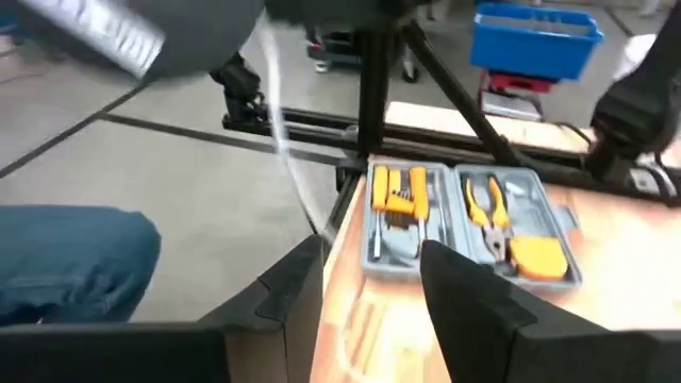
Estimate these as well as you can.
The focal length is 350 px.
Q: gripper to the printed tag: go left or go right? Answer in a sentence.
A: It's left for the printed tag.
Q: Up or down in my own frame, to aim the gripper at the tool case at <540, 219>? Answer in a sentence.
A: Move the gripper down.
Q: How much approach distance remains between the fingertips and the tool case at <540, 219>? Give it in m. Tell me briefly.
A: Something like 0.316 meters.
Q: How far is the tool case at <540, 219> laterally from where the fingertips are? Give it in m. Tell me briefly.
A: Just about 0.250 meters right.
